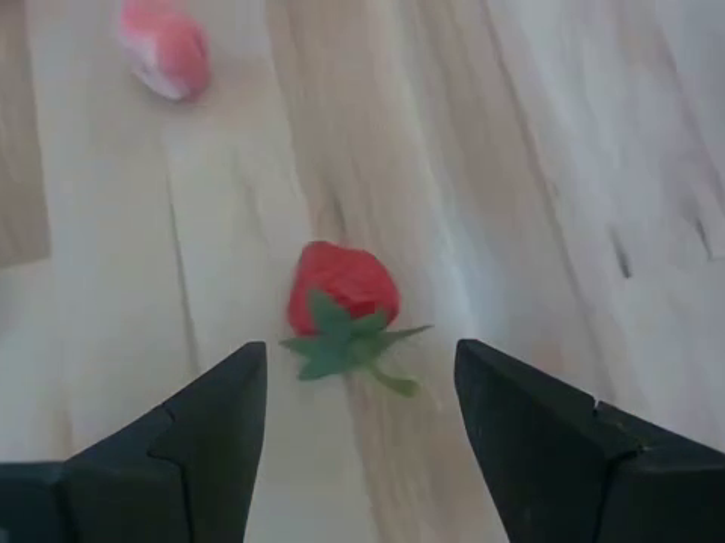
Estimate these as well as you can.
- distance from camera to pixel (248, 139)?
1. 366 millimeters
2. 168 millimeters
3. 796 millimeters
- 2
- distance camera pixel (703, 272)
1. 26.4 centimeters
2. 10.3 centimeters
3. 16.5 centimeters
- 3
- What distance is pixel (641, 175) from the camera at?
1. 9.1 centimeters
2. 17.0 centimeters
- 2
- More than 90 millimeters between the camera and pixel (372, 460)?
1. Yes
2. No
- 1
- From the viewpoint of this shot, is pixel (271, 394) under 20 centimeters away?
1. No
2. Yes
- 2
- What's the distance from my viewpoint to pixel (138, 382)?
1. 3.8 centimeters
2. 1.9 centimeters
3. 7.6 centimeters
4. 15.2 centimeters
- 4
